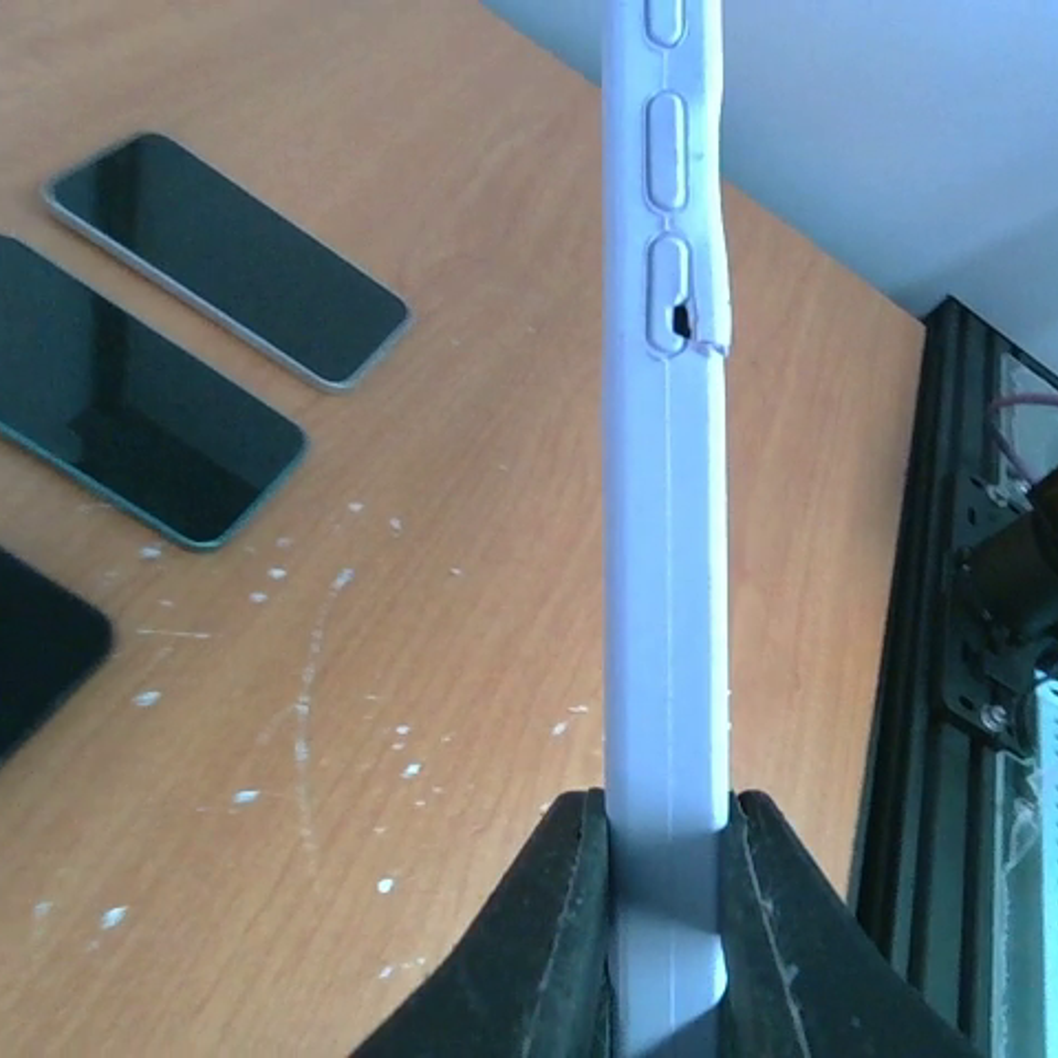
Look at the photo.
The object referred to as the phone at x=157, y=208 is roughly 149 mm long.
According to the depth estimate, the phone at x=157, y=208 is 380 mm from the camera.
